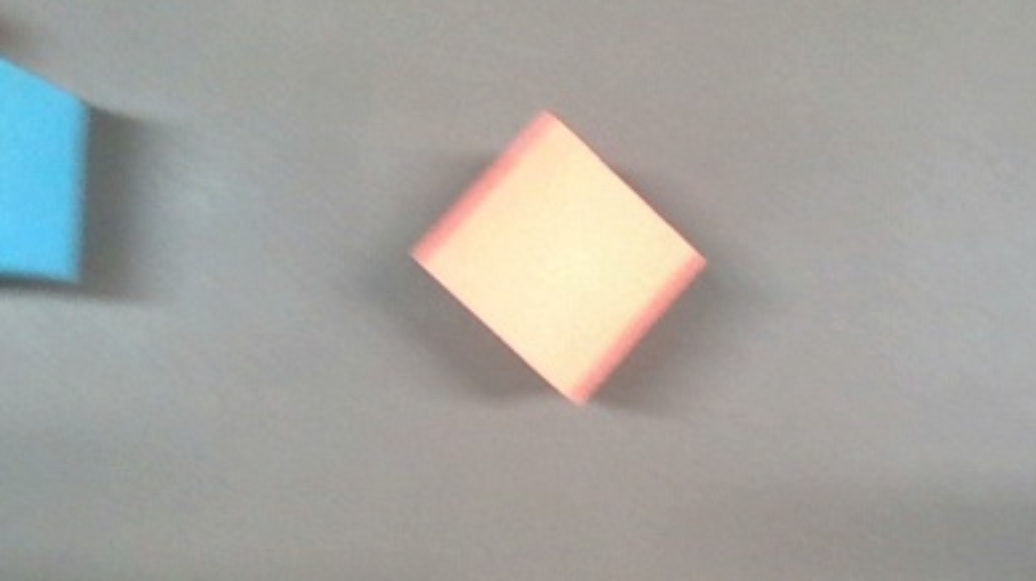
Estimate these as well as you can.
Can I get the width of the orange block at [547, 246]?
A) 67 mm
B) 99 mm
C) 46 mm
A) 67 mm
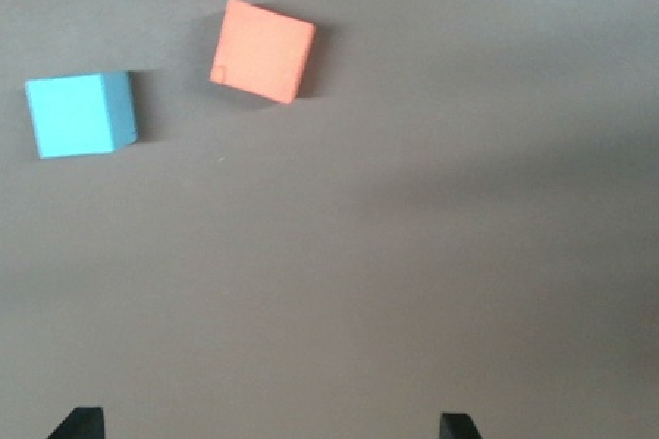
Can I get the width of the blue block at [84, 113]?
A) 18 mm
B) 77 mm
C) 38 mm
B) 77 mm
